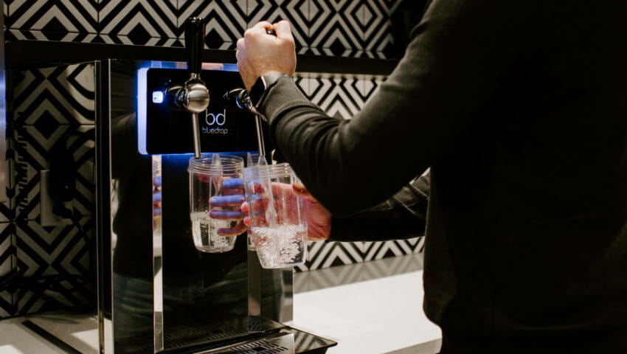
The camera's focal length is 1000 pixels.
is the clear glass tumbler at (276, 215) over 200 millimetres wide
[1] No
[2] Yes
1
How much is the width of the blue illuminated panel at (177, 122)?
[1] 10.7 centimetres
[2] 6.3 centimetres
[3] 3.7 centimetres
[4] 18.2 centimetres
4
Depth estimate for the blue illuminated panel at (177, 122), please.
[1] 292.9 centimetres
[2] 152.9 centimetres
2
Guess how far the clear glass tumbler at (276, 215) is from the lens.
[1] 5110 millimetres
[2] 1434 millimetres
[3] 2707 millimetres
2
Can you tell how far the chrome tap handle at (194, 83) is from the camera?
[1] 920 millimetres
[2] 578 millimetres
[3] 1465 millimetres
3
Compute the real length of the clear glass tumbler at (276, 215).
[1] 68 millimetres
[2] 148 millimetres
2
